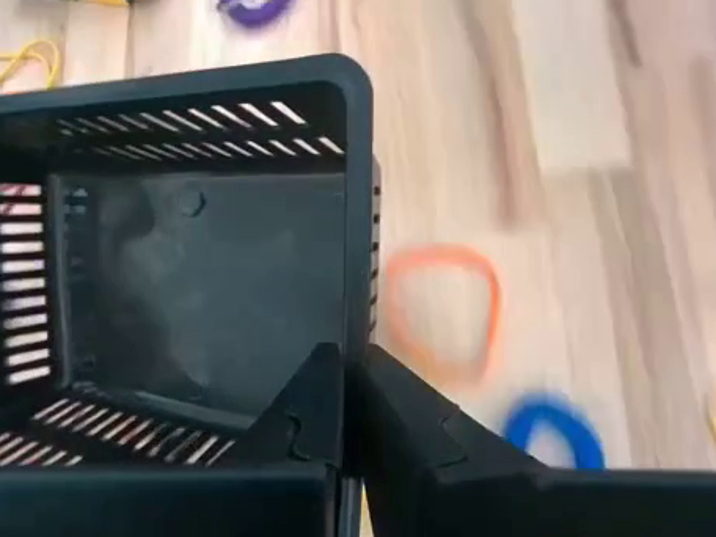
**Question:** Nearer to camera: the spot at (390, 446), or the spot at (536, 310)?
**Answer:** spot at (390, 446)

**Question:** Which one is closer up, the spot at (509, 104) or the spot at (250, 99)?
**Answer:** spot at (250, 99)

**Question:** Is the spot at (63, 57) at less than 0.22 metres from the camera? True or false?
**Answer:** False.

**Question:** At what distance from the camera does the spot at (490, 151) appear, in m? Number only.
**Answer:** 0.257

